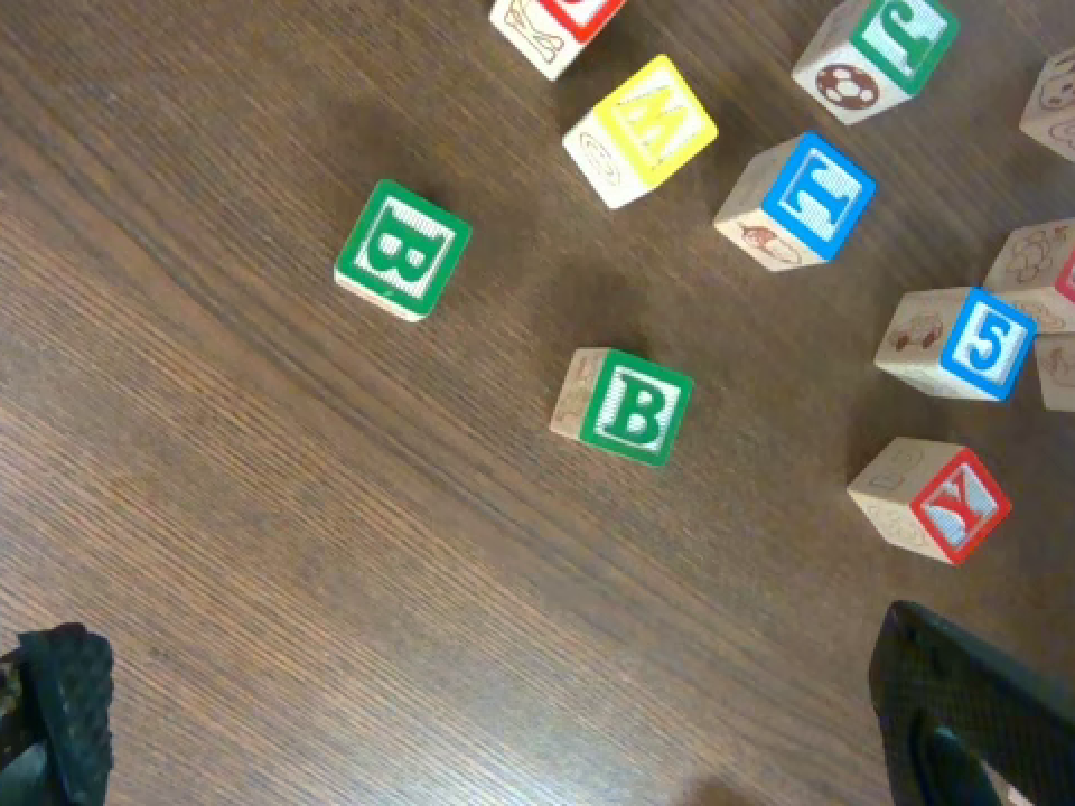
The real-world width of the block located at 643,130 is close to four centimetres.
